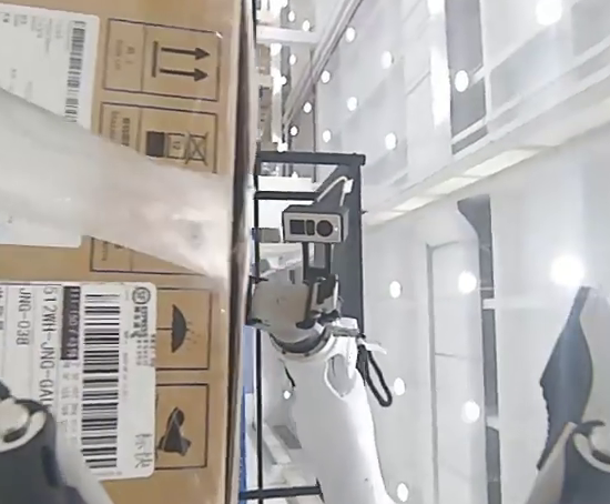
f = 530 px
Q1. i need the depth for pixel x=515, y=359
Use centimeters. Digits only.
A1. 541.9

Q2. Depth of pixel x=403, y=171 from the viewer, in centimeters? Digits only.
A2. 607.4

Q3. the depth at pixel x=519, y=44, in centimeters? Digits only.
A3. 495.6

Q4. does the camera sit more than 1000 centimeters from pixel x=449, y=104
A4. no

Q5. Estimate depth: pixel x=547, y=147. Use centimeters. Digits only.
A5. 523.6

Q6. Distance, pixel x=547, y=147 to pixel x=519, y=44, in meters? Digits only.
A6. 1.023

